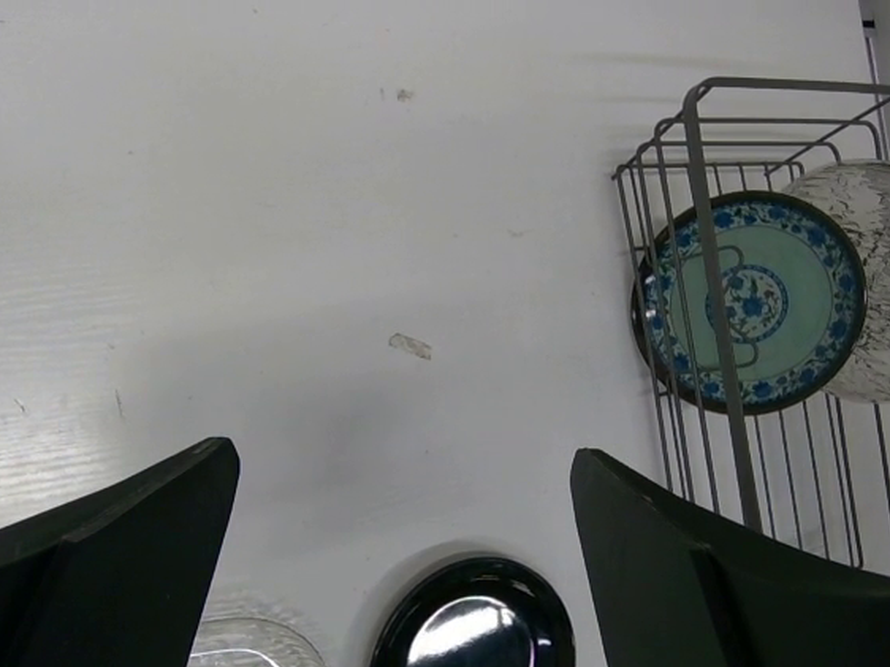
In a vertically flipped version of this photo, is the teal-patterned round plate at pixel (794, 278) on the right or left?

Right

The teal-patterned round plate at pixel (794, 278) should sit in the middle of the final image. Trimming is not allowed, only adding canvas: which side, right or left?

Right

